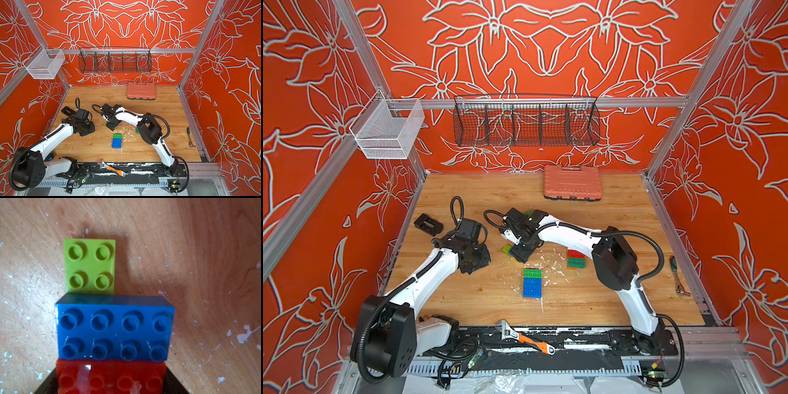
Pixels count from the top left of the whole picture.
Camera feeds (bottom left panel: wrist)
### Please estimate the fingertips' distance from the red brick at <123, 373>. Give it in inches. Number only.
1.0

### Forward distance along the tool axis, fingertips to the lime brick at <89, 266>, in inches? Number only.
0.7

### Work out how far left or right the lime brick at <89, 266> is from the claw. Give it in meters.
0.014 to the left

